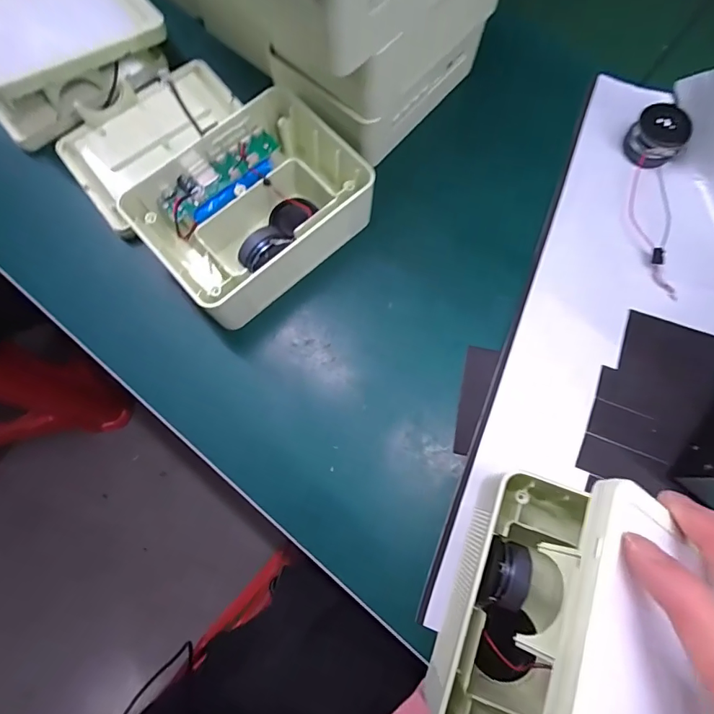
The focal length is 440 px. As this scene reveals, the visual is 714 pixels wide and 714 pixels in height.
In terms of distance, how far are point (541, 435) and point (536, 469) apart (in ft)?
0.073

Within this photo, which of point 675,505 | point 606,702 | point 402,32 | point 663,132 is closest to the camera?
point 606,702

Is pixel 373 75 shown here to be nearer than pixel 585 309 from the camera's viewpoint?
Yes

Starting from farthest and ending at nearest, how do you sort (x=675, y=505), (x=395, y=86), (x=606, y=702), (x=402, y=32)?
(x=395, y=86), (x=402, y=32), (x=675, y=505), (x=606, y=702)

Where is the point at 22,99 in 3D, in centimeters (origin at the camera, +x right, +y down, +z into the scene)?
(-24.3, -18.7, 31.6)

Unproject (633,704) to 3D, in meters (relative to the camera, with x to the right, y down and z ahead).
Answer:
(0.101, 0.127, 0.159)

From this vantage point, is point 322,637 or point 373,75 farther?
point 322,637

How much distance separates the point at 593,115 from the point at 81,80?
1.303 feet

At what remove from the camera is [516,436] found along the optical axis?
28.6cm

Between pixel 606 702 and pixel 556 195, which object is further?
pixel 556 195

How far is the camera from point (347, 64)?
24.1 cm

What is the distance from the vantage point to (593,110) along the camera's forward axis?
1.146 feet

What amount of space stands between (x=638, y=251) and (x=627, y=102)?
0.444ft

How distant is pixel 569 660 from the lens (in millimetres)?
150

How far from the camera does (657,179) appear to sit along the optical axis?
32.0cm

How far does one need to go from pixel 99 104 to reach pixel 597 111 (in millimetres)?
393

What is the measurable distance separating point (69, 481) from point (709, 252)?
1.260m

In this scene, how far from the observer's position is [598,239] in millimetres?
317

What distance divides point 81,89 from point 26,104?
0.040 meters

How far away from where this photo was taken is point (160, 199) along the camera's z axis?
29.9 cm

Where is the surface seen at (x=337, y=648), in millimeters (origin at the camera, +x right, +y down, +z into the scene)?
(-16, 239, 358)

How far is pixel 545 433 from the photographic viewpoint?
28.6cm

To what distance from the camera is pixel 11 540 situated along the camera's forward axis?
105.3 cm
